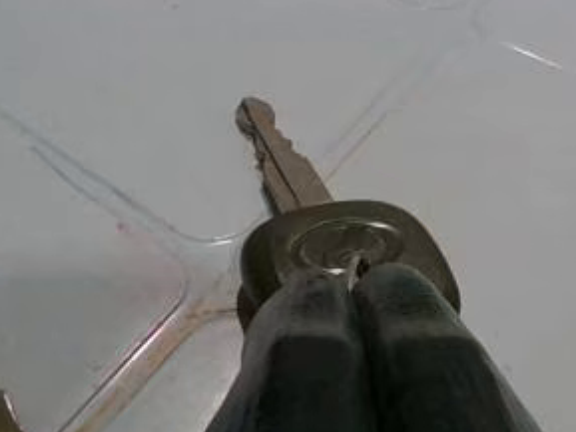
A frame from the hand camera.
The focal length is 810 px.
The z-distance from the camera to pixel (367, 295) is 95mm.
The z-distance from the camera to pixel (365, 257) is 134mm.
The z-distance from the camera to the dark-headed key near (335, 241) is 137mm.
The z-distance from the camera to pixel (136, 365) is 120mm.
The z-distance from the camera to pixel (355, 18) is 203mm.
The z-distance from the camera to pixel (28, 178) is 151mm.
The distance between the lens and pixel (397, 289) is 94mm.
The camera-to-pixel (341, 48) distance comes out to 192mm.
